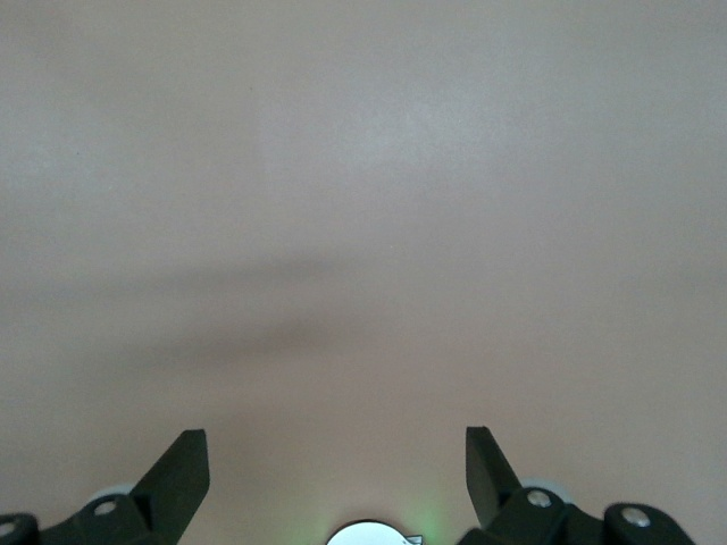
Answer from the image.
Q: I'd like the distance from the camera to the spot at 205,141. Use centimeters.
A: 58.3
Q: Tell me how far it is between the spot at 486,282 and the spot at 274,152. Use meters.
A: 0.349
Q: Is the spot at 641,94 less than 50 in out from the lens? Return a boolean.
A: true
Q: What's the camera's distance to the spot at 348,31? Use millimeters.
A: 562
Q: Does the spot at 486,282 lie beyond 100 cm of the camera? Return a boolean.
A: false
